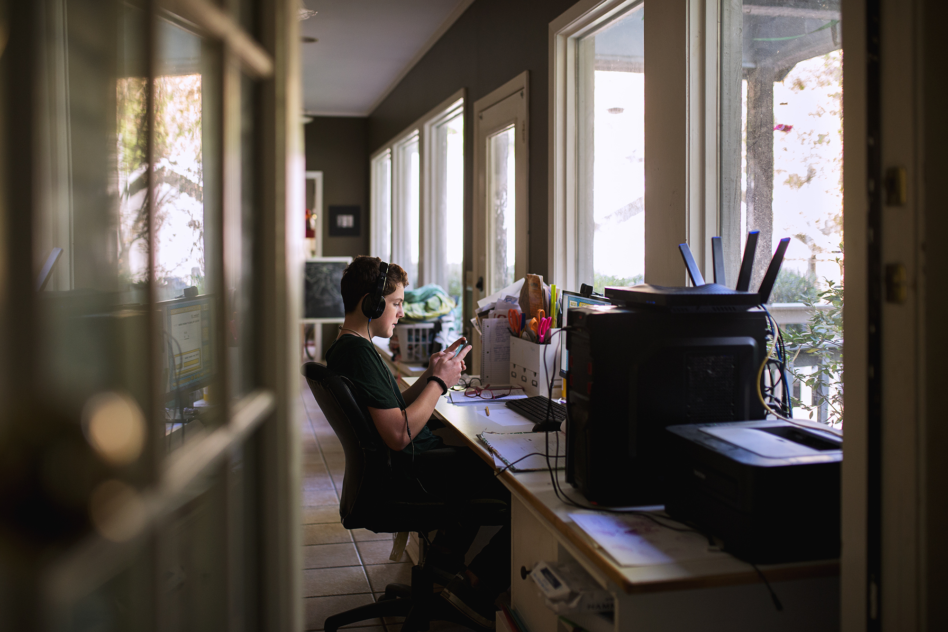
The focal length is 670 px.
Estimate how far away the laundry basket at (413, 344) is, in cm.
387.7
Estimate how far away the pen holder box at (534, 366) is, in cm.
257.0
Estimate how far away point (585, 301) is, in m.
2.389
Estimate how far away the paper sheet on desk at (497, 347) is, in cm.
278.3
